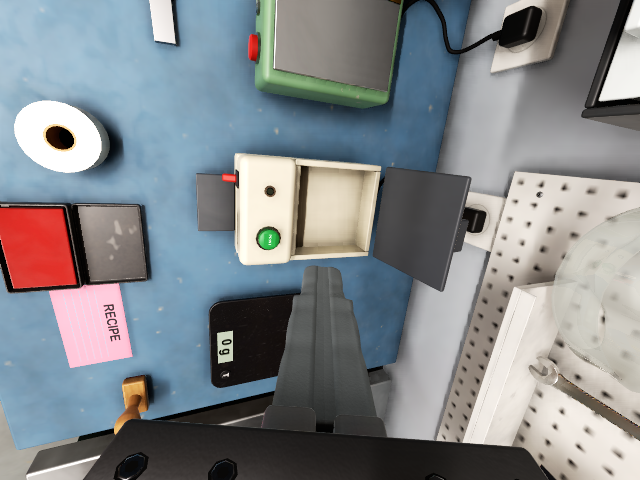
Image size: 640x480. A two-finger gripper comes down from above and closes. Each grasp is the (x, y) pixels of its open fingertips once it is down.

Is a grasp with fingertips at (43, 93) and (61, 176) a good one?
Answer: Yes

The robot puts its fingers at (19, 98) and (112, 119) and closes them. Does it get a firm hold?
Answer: Yes

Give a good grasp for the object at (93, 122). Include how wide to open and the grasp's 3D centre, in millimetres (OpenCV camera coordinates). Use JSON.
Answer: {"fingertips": [[58, 94], [79, 178]], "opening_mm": 90, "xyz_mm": [-285, -115, 314]}

